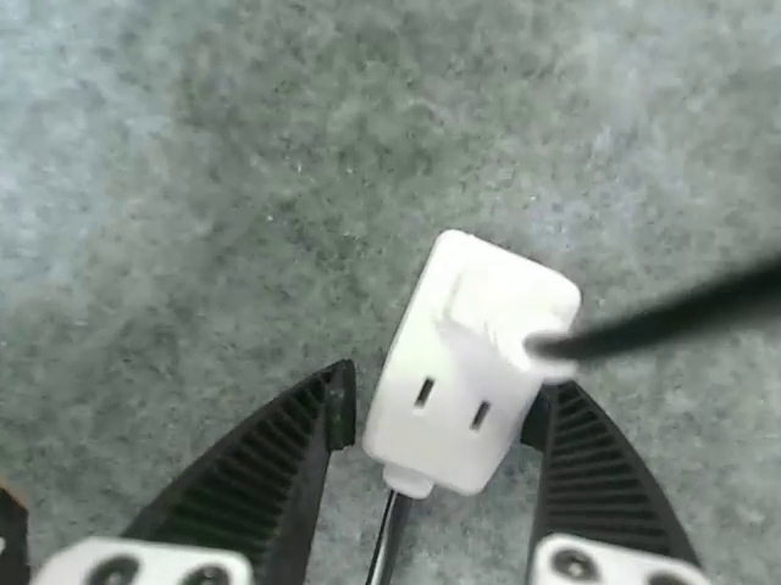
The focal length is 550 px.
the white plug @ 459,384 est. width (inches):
1.2
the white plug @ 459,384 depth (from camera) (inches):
4.5
